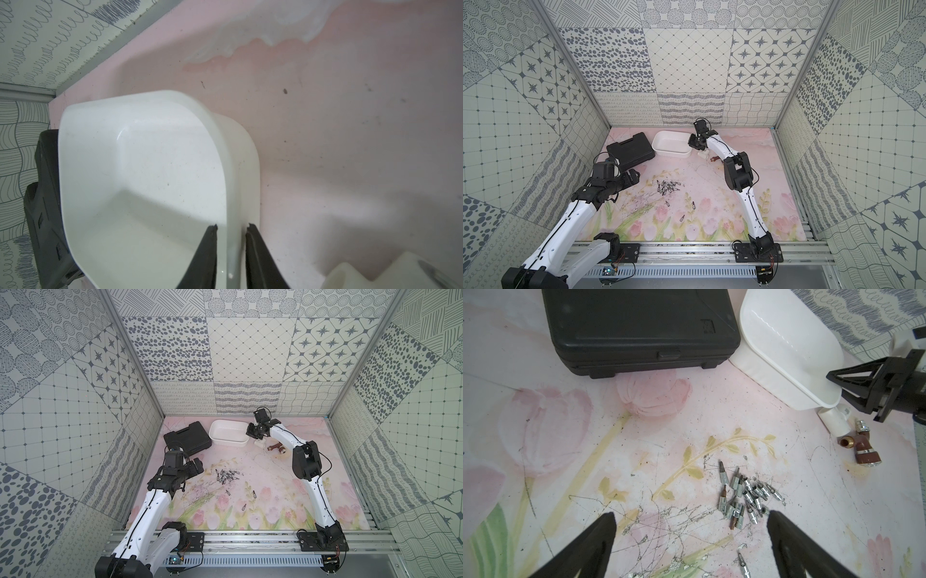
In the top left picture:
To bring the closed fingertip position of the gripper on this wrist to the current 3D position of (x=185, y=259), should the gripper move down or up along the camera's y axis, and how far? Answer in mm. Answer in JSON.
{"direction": "down", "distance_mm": 61}

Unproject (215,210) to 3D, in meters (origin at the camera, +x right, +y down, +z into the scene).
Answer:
(-0.013, 0.062, 0.153)

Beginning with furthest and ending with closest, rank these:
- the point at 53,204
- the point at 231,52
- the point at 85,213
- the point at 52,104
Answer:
1. the point at 52,104
2. the point at 53,204
3. the point at 85,213
4. the point at 231,52

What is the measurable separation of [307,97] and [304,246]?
102 millimetres

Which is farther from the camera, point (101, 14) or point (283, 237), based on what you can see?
point (101, 14)

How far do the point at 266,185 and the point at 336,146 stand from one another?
0.057 m

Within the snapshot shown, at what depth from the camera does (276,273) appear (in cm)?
6.2

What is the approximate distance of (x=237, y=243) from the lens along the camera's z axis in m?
0.078

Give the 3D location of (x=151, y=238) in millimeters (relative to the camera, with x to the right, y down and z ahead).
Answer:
(-92, 108, 192)

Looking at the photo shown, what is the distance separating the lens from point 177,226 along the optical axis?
183 mm

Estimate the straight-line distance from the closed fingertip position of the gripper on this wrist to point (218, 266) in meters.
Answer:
0.073

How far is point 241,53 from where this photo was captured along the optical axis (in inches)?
5.41

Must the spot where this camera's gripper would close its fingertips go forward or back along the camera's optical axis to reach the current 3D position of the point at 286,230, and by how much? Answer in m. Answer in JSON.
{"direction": "forward", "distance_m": 0.031}

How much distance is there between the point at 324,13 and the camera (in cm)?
10.5

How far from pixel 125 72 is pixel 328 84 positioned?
0.256m

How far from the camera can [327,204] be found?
4.34 inches

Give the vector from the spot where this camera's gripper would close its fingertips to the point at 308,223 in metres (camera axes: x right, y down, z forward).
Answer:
(0.057, 0.005, 0.022)

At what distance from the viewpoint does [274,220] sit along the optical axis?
0.130m

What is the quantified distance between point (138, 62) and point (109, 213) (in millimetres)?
194

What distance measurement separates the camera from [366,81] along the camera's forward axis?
3.79 inches

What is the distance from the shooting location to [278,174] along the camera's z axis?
127 mm

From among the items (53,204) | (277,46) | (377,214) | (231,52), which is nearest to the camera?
(377,214)

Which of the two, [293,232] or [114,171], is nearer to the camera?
[293,232]

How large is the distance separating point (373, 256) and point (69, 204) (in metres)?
0.302

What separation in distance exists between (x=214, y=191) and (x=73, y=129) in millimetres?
185

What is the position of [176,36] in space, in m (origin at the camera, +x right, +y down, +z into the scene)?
(-0.058, -0.106, 0.177)

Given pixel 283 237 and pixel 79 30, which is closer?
pixel 283 237
